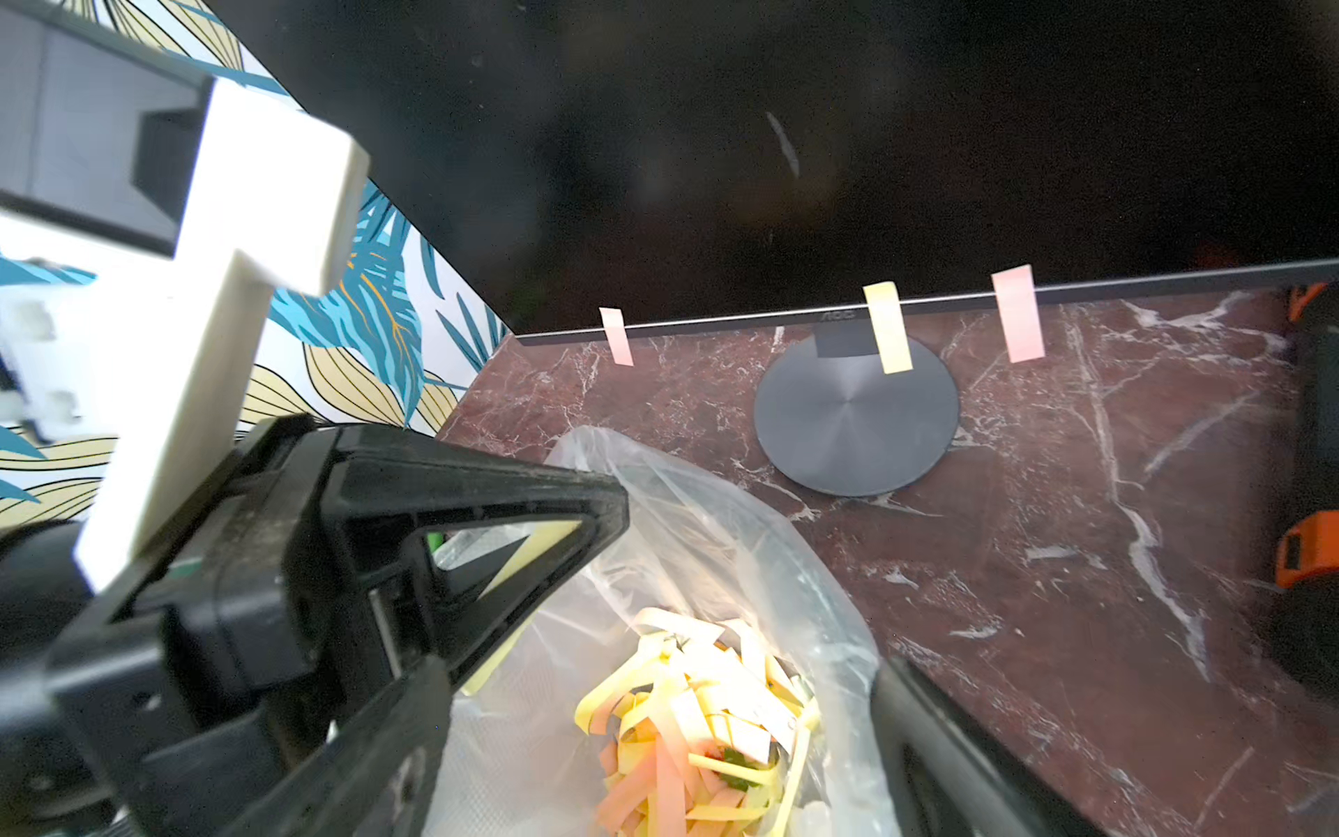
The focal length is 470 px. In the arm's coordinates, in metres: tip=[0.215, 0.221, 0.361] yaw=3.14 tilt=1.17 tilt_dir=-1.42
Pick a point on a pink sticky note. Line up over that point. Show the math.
Pink sticky note: at (1015, 294)
Going straight down, the gripper lands at: (806, 771)
Gap right in the picture ~ 0.183 m
Gap up in the picture ~ 0.223 m
Picture right, in the arm's axes = (cos(yaw), sin(yaw)) = (cos(3.14), sin(3.14)) = (-1.000, 0.002)
Picture up, in the arm's axes = (-sin(yaw), cos(yaw)) = (-0.002, -1.000)
Move = gap right * picture right + gap up * picture up = 0.183 * (-1.000, 0.002) + 0.223 * (-0.002, -1.000) = (-0.183, -0.223) m
New position = tip + move = (0.215, 0.221) + (-0.183, -0.223) = (0.032, -0.002) m
Length of the move = sqrt((-0.183)**2 + (-0.223)**2) = 0.288 m
Already lined up (within 0.02 m)? 0.288 >= 0.02, so no
